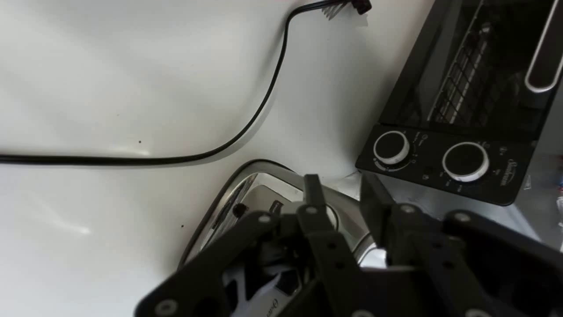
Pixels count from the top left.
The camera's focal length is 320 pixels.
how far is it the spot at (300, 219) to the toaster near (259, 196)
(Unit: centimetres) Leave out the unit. 16.3
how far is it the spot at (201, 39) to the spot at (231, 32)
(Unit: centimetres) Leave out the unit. 3.4
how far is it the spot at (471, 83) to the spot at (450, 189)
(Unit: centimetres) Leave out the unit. 24.9
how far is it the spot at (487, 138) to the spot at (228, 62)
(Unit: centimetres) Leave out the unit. 28.4
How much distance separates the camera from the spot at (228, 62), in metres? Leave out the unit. 0.335
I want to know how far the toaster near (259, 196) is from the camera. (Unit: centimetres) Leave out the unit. 28.2
